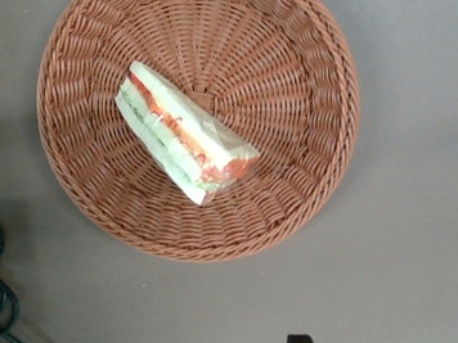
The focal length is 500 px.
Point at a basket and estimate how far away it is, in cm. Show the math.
Pixel: (314, 53)
Endpoints: (38, 86), (358, 117)
Apparent size = √((358 − 38)² + (117 − 86)²) = 321 px
Actual size ≈ 29.3 cm
Depth = focal length × actual size / apparent size = 500 × 29.3 / 321 = 45.6 cm
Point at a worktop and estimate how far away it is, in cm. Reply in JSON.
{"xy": [443, 258], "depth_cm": 53.6}
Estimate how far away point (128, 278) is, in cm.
56.2
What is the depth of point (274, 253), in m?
0.544
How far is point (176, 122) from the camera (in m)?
0.423
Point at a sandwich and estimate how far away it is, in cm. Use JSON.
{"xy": [185, 132], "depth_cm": 41.6}
